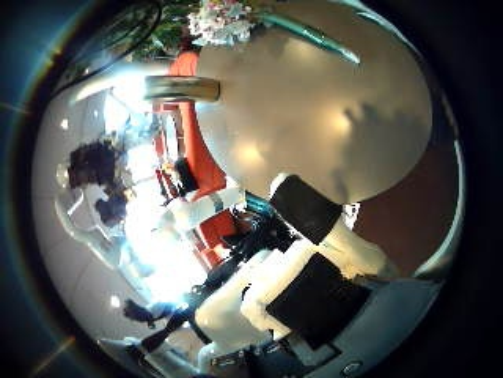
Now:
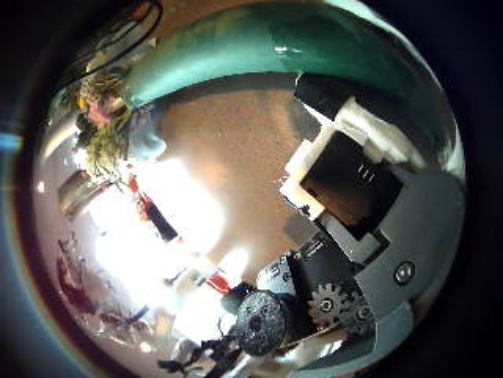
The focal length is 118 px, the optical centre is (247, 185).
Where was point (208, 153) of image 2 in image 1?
[284, 80]
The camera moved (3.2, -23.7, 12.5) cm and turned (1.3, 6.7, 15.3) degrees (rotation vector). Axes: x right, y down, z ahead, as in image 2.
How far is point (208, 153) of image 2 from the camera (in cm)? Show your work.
Same point in image 1: (284, 80)
Lens distortion: too large to triangulate
Estimated depth ≈ 11.1 cm
